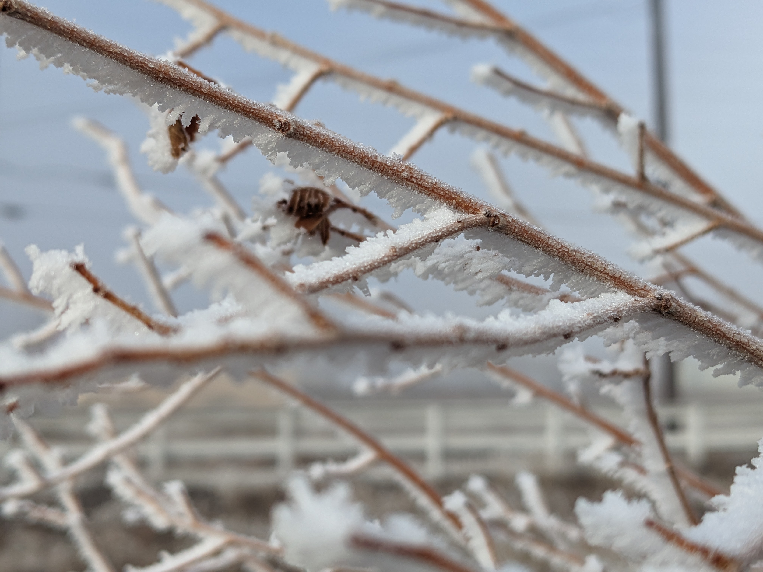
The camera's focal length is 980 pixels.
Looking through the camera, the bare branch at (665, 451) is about 21 cm away.
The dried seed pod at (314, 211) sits 19 cm from the camera.
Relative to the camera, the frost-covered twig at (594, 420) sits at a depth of 30 cm.
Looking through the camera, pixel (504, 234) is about 16 cm away.
